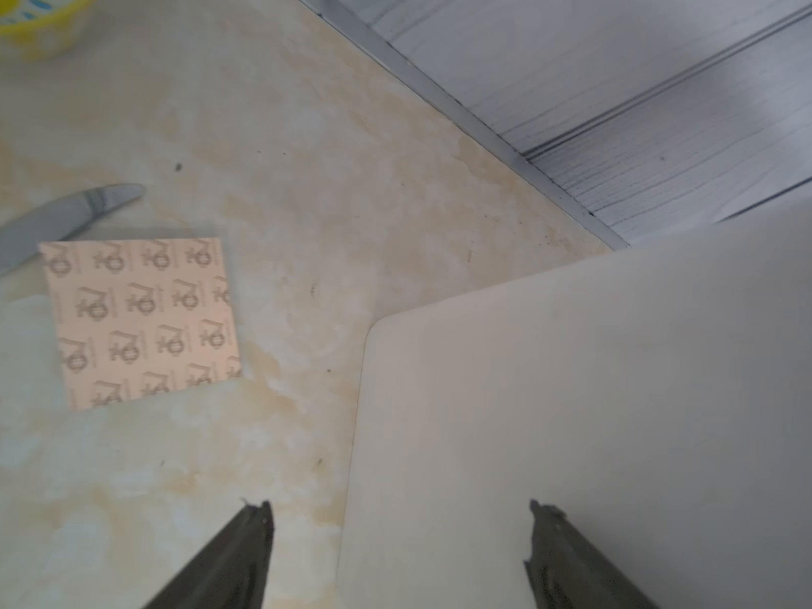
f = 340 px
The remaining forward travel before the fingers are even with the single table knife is 9.8 cm.
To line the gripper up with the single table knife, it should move 18.0 cm left and 4.2 cm up.
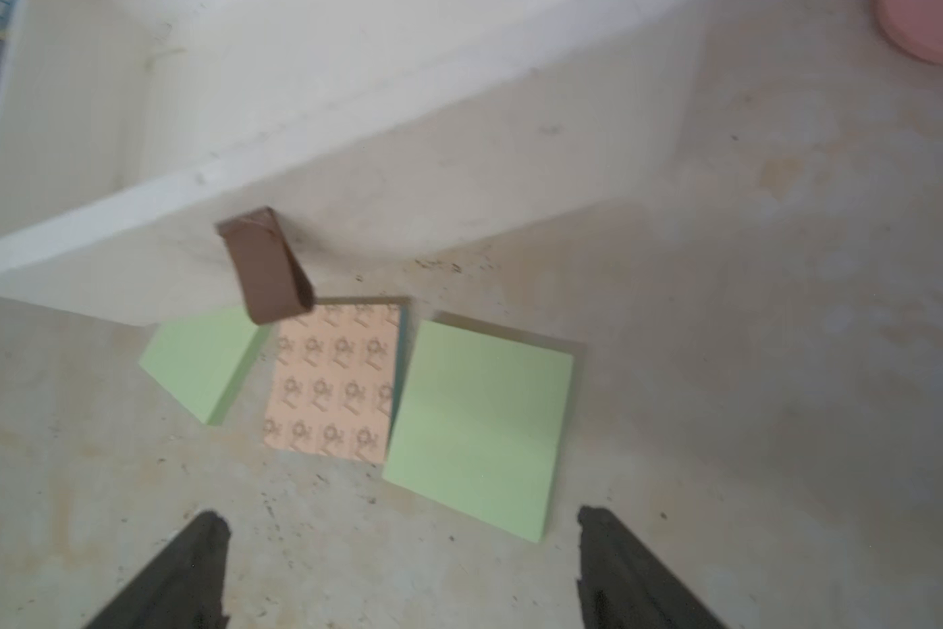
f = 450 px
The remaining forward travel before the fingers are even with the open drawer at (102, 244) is 6.5 cm.
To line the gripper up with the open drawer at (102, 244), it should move 9.6 cm left and 2.7 cm up.
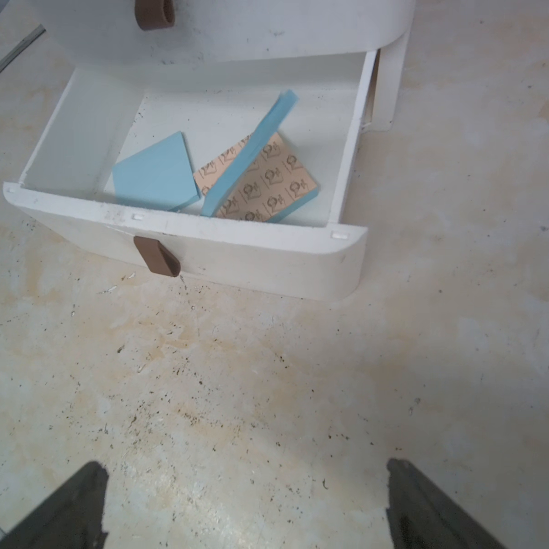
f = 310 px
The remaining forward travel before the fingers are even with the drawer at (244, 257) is 10.9 cm.
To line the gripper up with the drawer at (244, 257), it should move 0.5 cm left and 1.9 cm up.
